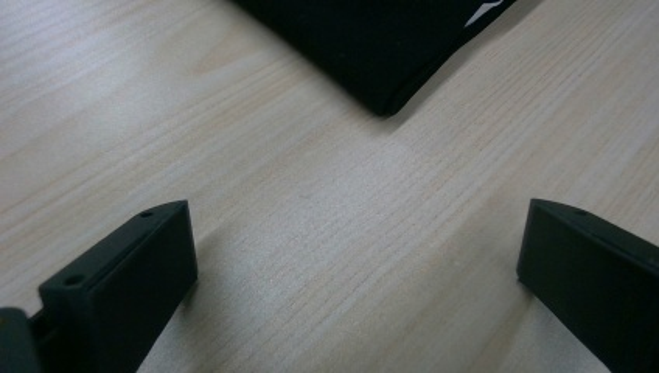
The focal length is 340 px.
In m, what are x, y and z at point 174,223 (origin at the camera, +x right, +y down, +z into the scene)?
(-0.036, 0.008, 0.077)

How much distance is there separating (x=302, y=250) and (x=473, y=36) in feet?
0.399

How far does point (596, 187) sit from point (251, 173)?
0.390 ft

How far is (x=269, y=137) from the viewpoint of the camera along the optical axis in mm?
124

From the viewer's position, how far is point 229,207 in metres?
0.112

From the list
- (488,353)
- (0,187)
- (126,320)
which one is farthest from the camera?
(0,187)

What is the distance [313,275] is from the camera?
10.2 cm

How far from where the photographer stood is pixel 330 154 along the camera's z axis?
12.1 cm

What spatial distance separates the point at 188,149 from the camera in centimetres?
12.2

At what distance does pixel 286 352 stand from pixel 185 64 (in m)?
0.118

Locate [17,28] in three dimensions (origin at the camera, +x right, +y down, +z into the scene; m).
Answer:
(-0.138, -0.070, 0.149)

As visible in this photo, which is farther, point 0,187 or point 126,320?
point 0,187

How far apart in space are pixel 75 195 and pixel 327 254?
0.087 metres

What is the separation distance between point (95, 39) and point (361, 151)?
127 mm

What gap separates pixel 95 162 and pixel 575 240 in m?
0.145

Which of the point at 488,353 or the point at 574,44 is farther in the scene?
the point at 574,44

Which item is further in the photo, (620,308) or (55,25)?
(55,25)

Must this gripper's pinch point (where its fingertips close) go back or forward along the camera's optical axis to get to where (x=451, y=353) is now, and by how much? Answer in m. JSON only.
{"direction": "back", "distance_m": 0.020}

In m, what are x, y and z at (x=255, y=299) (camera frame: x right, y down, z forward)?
(-0.022, 0.033, 0.099)

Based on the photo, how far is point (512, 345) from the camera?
9.4 centimetres

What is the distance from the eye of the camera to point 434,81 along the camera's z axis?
0.137 metres

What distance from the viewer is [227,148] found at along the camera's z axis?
0.122 meters

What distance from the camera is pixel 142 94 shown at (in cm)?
13.3

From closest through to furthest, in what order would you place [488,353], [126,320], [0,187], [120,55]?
[126,320]
[488,353]
[0,187]
[120,55]

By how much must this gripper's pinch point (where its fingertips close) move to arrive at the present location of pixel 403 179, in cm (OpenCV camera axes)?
(1.6, -1.0, 0.3)

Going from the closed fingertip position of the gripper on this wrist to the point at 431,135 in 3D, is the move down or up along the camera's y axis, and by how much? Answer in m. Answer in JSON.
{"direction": "up", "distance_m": 0.026}

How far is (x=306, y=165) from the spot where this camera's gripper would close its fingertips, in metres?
0.024
